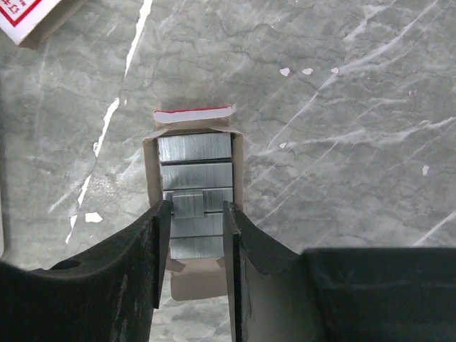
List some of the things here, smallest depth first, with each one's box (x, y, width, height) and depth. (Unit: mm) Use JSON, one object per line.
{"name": "silver metal block", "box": [157, 133, 75, 29], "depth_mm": 149}
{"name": "silver metal block", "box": [160, 162, 73, 28], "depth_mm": 153}
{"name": "silver metal block", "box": [172, 190, 32, 29], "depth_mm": 156}
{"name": "silver metal block", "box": [170, 213, 53, 25], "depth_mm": 161}
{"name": "silver metal block", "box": [170, 236, 54, 23], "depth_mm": 165}
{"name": "open cardboard box", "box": [142, 106, 102, 195], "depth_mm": 170}

